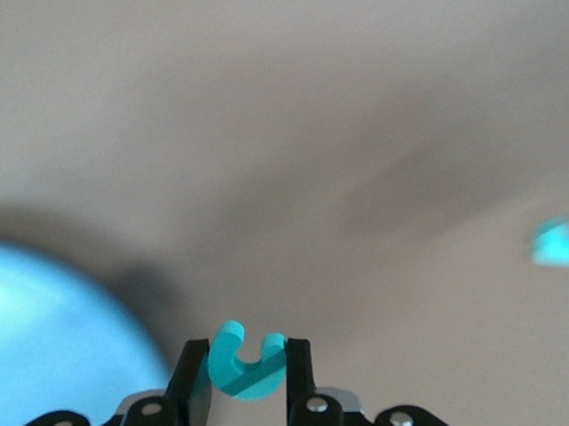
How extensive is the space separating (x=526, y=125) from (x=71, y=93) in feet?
0.626

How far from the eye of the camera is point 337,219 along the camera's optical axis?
0.727ft

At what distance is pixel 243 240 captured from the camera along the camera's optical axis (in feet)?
0.752

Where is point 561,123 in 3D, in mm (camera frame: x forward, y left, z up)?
(198, -112, 36)

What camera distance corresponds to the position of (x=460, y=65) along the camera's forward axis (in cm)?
19.2

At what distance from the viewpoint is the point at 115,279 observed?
242mm

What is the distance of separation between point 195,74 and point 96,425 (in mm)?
199

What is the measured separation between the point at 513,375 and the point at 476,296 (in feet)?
0.163

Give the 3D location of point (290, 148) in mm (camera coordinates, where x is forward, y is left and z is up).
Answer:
(210, -3, 28)

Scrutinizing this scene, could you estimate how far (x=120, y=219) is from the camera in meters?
0.229

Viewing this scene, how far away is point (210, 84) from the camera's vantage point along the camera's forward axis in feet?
0.661

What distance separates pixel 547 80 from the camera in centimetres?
19.2

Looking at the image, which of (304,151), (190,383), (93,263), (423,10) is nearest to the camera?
(190,383)

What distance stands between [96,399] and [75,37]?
0.611 feet

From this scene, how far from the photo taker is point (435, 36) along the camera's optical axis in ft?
0.617

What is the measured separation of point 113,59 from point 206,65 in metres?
0.039

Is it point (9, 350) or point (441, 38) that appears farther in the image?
point (9, 350)

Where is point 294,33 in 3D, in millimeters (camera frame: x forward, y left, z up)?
(191, -4, 71)

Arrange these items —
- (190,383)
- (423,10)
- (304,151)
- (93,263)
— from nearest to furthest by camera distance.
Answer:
(190,383)
(423,10)
(304,151)
(93,263)

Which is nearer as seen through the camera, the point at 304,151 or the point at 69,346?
the point at 304,151

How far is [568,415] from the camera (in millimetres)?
254

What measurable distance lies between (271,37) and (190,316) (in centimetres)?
13.9
